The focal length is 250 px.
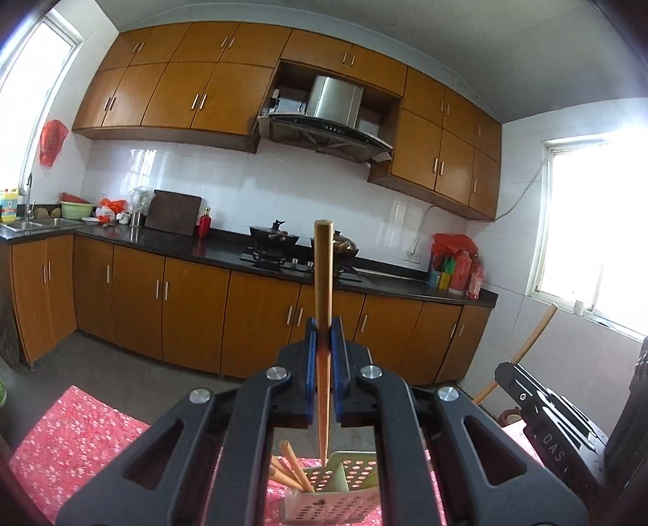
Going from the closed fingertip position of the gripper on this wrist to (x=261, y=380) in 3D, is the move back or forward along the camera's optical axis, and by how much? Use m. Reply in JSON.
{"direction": "back", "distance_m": 0.058}

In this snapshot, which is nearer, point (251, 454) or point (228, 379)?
point (251, 454)

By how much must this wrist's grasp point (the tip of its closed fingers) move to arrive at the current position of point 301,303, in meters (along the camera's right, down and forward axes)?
(-0.118, 0.174, 1.191)

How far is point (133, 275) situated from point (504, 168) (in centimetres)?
288.9

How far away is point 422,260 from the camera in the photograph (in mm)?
2067

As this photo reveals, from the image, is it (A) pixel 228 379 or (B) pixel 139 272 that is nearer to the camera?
(B) pixel 139 272

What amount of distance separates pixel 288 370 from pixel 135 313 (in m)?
1.532

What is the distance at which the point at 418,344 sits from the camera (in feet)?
5.057

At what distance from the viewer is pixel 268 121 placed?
128.4 centimetres

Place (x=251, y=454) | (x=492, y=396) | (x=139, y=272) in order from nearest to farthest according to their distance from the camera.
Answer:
1. (x=251, y=454)
2. (x=139, y=272)
3. (x=492, y=396)

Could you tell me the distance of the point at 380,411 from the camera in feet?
0.199

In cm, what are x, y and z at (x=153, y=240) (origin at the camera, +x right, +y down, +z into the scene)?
(-101.8, -14.3, 124.1)

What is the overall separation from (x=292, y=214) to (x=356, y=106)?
910mm

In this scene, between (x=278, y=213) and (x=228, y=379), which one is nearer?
(x=228, y=379)

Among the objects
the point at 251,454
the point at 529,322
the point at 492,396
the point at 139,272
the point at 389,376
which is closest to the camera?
the point at 251,454

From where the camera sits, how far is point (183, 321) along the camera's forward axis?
3.946 ft

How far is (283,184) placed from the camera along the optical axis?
173.3cm

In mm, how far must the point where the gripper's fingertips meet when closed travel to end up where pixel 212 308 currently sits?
1262

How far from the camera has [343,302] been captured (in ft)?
4.500

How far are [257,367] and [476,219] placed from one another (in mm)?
2169

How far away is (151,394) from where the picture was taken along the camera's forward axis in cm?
97.1

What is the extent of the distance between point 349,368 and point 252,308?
4.152 feet

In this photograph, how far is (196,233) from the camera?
1621 millimetres

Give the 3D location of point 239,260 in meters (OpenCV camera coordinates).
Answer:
(-0.447, -0.019, 1.288)

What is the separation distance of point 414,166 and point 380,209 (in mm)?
482

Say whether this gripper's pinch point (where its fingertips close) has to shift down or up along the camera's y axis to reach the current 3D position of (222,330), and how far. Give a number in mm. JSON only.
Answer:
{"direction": "down", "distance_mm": 331}

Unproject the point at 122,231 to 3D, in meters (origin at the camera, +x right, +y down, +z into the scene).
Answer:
(-1.313, -0.217, 1.233)
